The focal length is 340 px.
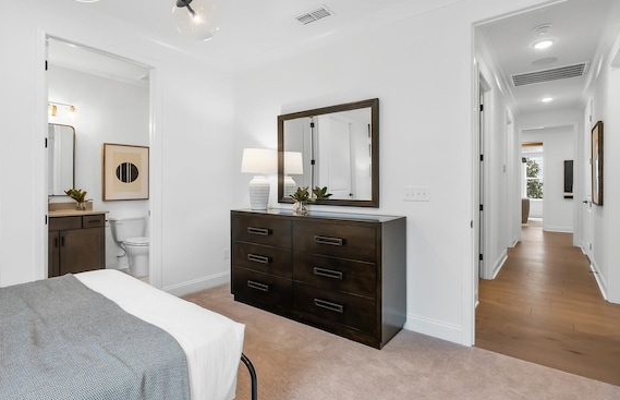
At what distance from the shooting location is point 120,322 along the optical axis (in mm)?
1417

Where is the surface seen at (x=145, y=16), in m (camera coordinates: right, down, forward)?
(-1.43, -1.59, 2.98)

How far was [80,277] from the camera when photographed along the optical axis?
2.06 meters

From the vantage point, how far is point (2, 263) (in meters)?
2.52

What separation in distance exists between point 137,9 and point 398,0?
213 cm

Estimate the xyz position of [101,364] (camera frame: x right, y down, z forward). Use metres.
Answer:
(-0.64, 0.50, 1.09)

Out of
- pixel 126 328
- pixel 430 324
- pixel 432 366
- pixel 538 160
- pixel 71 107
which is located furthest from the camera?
pixel 538 160

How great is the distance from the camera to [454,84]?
8.21 feet

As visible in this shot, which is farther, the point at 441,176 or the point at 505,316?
the point at 505,316

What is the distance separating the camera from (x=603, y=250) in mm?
3823

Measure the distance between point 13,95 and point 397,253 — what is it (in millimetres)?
3060

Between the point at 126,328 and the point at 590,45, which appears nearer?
the point at 126,328

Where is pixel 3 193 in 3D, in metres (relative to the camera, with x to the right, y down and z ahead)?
(-2.19, -0.05, 2.51)

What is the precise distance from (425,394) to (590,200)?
4.45 m

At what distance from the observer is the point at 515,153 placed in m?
6.83

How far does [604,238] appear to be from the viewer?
3.76m

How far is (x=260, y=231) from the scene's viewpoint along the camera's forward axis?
3.16m

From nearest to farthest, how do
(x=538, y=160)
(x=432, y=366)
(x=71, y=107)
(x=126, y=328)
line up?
(x=126, y=328) → (x=432, y=366) → (x=71, y=107) → (x=538, y=160)

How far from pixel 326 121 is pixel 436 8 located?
4.18ft

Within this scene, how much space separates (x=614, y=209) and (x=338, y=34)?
3174 millimetres

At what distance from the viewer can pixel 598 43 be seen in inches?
132

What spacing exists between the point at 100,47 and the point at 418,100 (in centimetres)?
274
